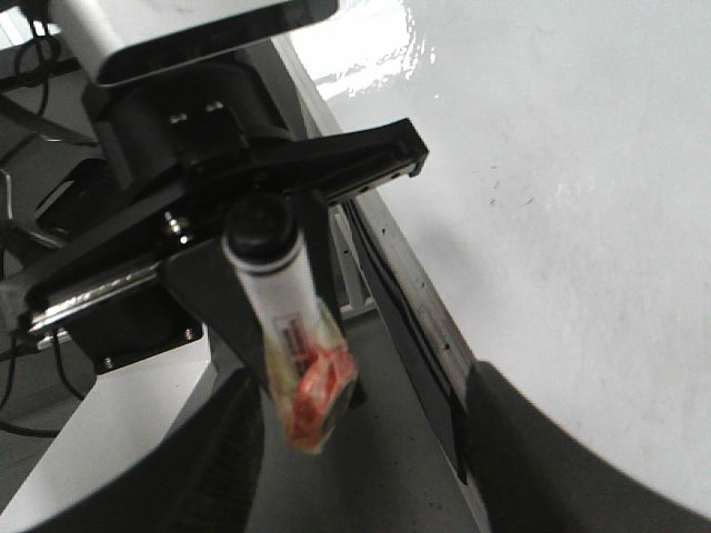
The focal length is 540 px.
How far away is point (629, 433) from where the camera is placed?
0.231 metres

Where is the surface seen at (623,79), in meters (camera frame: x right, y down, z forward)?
(0.131, -0.087, 0.272)

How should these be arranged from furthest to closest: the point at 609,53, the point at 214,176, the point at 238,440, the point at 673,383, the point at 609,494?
the point at 609,53 > the point at 673,383 > the point at 214,176 > the point at 238,440 > the point at 609,494

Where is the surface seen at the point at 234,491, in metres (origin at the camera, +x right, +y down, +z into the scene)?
(-0.021, 0.039, 0.091)

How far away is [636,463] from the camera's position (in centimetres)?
22.7

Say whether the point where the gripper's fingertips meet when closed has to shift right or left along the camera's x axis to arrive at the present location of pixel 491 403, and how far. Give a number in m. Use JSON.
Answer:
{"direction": "right", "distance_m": 0.021}

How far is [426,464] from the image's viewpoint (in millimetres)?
1162

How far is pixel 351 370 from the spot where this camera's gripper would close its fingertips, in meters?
0.022

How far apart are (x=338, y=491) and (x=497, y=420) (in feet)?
3.868

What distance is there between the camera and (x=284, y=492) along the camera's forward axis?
1.181m

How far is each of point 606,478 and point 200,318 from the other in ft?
0.428

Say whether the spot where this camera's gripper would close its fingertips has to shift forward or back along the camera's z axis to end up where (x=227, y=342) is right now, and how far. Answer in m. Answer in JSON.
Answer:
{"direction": "forward", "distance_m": 0.052}

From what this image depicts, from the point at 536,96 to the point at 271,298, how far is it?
0.828 ft

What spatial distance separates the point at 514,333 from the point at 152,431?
314mm

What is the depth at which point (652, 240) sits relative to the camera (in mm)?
241

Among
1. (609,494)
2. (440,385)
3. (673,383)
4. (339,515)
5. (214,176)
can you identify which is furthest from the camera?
(339,515)

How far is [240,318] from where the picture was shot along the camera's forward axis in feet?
0.561

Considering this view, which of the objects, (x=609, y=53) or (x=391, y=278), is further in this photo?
(x=391, y=278)

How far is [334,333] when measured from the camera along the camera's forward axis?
0.464ft

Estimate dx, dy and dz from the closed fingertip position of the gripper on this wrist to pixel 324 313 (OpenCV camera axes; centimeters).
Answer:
(-1.0, -1.7, 2.2)

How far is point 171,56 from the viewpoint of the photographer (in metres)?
0.137

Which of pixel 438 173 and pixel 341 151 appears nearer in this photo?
pixel 341 151

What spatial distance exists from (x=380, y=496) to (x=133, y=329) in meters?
0.847

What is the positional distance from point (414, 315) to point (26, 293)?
0.221 meters

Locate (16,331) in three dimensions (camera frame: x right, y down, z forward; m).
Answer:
(-0.115, 0.025, 0.183)

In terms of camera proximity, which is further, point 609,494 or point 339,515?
point 339,515

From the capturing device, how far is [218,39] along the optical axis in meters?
0.140
